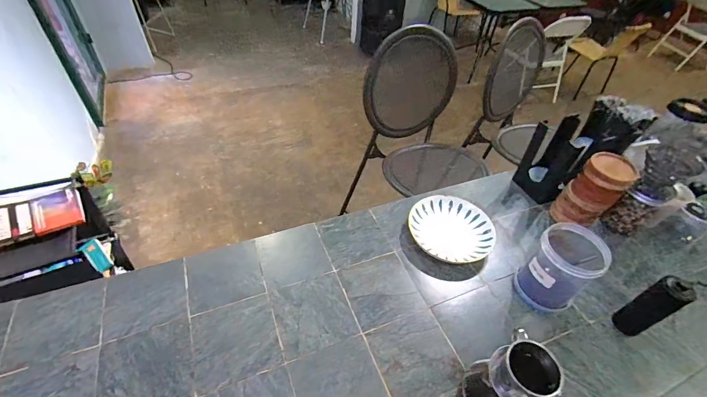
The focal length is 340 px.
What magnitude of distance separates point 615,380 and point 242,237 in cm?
169.6

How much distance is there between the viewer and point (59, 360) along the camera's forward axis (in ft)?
1.968

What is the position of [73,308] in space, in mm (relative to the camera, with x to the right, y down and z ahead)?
(-546, 215, 663)

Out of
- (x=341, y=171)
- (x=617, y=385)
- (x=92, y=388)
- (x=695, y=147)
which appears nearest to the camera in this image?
(x=92, y=388)

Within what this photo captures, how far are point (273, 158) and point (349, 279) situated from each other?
6.566 feet

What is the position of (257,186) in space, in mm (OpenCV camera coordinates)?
(-681, -84, 2406)

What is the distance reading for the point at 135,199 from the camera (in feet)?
7.624

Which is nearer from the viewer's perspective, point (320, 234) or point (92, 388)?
point (92, 388)

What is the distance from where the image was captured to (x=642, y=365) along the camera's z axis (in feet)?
2.172

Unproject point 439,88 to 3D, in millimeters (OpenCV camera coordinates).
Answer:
(339, -432, 1338)

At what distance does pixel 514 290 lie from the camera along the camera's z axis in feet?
2.468

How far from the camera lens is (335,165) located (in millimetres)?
2690

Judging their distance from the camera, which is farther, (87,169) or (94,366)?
(87,169)

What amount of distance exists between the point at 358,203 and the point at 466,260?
5.256ft

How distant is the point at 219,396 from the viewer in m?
0.567

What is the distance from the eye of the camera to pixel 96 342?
62.4cm

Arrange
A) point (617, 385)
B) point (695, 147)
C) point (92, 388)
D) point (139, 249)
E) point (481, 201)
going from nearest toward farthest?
point (92, 388)
point (617, 385)
point (481, 201)
point (695, 147)
point (139, 249)

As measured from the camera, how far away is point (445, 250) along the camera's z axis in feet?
2.629

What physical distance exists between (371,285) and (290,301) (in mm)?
177

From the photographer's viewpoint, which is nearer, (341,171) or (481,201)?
(481,201)

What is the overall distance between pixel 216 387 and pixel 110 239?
4.073 feet

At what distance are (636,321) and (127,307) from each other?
40.09 inches

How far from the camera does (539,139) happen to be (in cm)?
92.6
